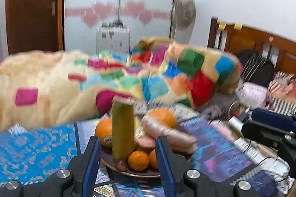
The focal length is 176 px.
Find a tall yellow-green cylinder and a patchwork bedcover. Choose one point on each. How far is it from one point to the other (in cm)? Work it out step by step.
Tall yellow-green cylinder: pixel (122, 128), depth: about 27.0 cm
Patchwork bedcover: pixel (28, 155), depth: about 29.7 cm
Difference across the image: about 20.3 cm
Depth difference = 29.7 - 27.0 = 2.7 cm
Total distance = sqrt(difference across the image^2 + depth difference^2) = sqrt(20.3^2 + 2.7^2) = 20.5 cm
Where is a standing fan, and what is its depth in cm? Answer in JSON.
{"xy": [183, 12], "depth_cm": 172.4}
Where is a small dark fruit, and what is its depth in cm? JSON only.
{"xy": [120, 163], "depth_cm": 26.5}
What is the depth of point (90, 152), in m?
0.098
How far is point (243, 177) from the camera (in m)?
0.252
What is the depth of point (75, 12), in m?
1.871
